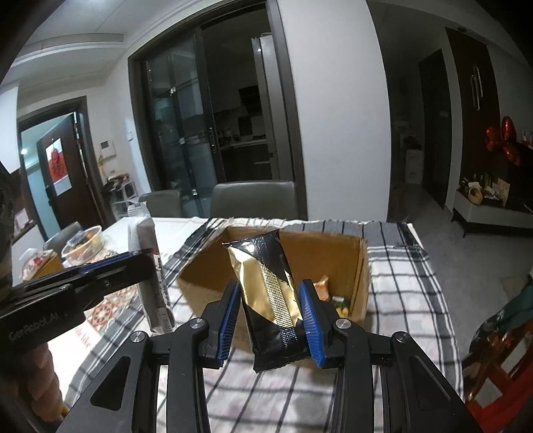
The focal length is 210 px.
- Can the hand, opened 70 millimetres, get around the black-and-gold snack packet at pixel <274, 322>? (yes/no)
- Yes.
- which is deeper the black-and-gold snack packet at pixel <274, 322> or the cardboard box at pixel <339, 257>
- The cardboard box.
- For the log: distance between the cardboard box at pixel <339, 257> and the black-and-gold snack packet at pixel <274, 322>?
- 22.6 centimetres.
